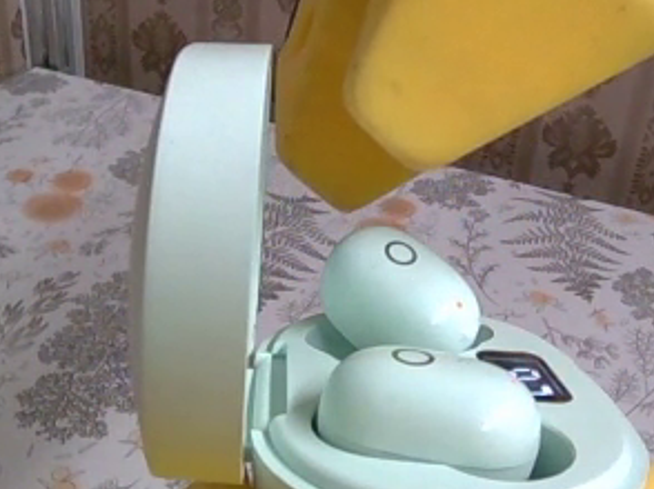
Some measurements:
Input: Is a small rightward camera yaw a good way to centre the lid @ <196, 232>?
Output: no
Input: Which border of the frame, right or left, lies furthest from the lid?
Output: right
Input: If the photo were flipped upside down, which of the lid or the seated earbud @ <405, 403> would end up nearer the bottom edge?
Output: the lid
